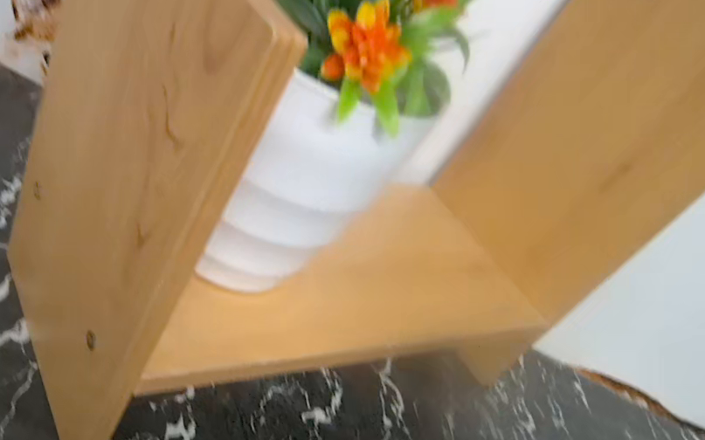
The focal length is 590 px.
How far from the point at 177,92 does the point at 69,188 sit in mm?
102

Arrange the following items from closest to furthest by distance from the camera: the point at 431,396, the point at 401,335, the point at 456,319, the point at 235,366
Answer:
the point at 235,366
the point at 401,335
the point at 456,319
the point at 431,396

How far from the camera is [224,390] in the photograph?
13.87 inches

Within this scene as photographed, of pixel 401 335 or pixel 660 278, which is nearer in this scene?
pixel 401 335

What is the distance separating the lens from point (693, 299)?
2.039ft

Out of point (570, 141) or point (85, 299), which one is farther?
point (570, 141)

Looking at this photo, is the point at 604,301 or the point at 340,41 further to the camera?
the point at 604,301

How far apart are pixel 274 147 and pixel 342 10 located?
2.30 inches

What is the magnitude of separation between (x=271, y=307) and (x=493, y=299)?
0.685ft

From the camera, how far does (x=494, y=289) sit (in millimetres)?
483

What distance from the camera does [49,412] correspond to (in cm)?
27.2

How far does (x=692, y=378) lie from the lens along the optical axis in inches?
26.07

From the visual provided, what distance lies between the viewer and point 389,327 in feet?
1.22

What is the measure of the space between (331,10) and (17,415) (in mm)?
232

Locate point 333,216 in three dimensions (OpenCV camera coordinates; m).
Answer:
(-0.011, 0.000, 0.283)

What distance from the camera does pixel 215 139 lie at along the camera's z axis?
17.3 cm

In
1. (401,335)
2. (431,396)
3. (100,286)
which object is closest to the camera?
(100,286)

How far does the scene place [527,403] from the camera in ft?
1.74

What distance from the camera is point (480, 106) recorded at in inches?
21.30

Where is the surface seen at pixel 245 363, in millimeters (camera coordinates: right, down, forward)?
(-51, 64, 272)

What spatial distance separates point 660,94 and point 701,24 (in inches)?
1.60

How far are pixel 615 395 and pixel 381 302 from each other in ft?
1.14

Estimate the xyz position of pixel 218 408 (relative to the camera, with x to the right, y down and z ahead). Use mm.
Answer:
(-81, 108, 340)
